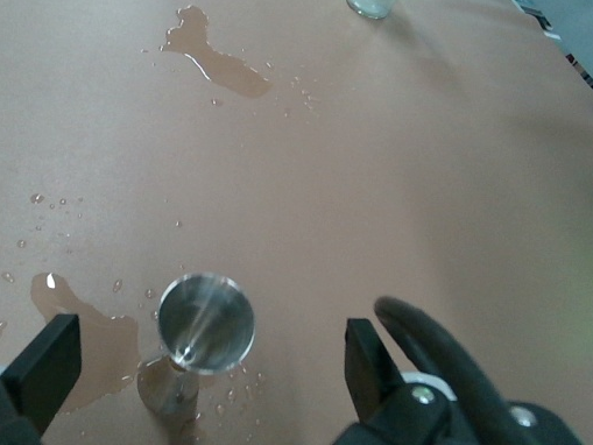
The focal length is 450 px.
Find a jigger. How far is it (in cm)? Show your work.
Position in the image: (205, 313)
Edges: (159, 335), (240, 359)
Size in pixels = √((240 − 159)² + (359 − 335)²) = 84 px
Real size ≈ 4.1 cm
Depth = focal length × real size / size in pixels = 450 × 4.1 / 84 = 22.0 cm
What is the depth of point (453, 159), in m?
0.540
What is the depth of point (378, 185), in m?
0.475
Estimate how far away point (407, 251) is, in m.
0.431
